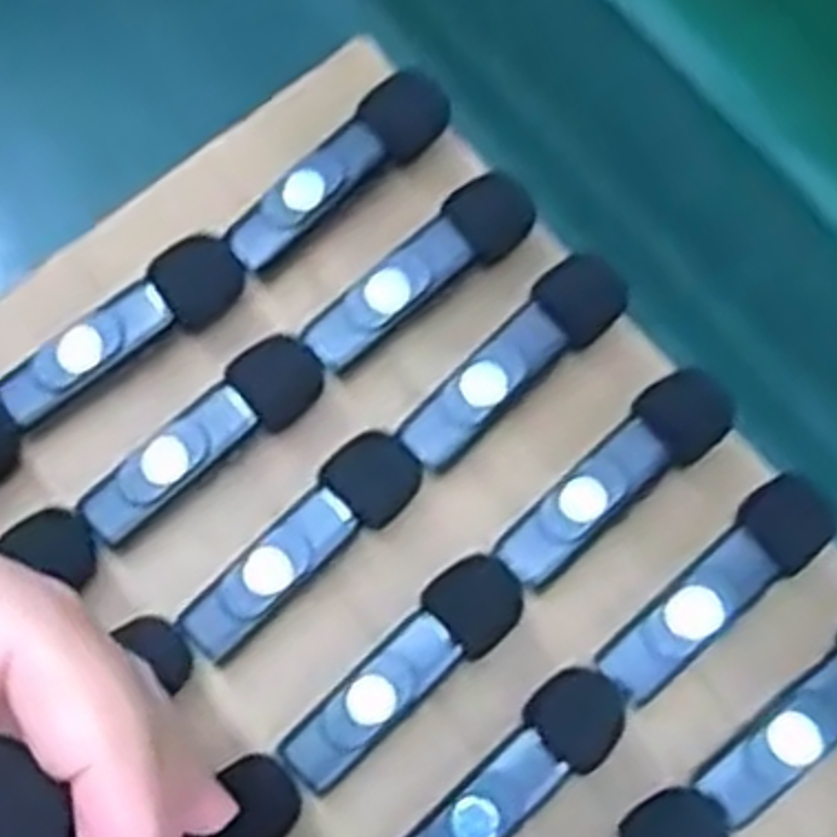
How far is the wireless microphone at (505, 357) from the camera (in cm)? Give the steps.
Opposite edges: (419, 461), (611, 269)
Actual size across the line of sight ≈ 6.4 cm
Size in pixels = sqrt((611 - 419)^2 + (461 - 269)^2) = 272 px
Focal length ≈ 1350 px
Distance = focal length * actual size / size in pixels = 1350 * 6.4 / 272 = 31.8 cm
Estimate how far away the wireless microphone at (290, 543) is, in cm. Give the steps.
Opposite edges: (404, 445), (198, 651)
Actual size across the line of sight ≈ 6.7 cm
Size in pixels = sqrt((404 - 198)^2 + (651 - 445)^2) = 291 px
Distance = focal length * actual size / size in pixels = 1350 * 6.7 / 291 = 31.1 cm
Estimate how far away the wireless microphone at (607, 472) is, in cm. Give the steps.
Opposite edges: (504, 562), (718, 385)
Actual size across the line of sight ≈ 6.4 cm
Size in pixels = sqrt((718 - 504)^2 + (562 - 385)^2) = 278 px
Distance = focal length * actual size / size in pixels = 1350 * 6.4 / 278 = 31.1 cm
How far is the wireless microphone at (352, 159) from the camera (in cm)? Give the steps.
Opposite edges: (245, 265), (437, 84)
Actual size across the line of sight ≈ 6.5 cm
Size in pixels = sqrt((437 - 245)^2 + (265 - 84)^2) = 264 px
Distance = focal length * actual size / size in pixels = 1350 * 6.5 / 264 = 33.2 cm
